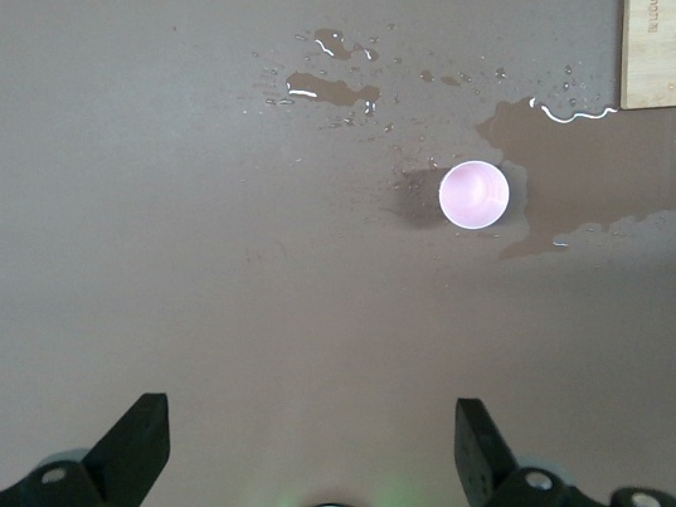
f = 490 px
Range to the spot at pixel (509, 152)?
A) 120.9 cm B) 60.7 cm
B) 60.7 cm
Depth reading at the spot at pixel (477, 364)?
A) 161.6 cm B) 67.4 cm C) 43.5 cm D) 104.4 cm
B) 67.4 cm
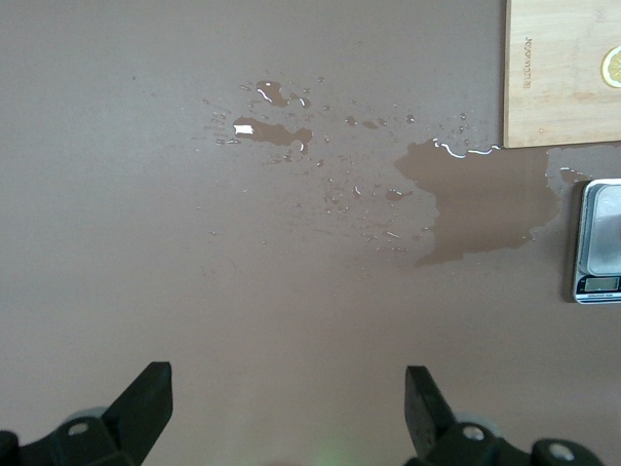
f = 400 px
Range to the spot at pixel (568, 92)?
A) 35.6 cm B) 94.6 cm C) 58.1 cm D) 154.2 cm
C) 58.1 cm
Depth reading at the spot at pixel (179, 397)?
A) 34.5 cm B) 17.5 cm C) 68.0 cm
C) 68.0 cm
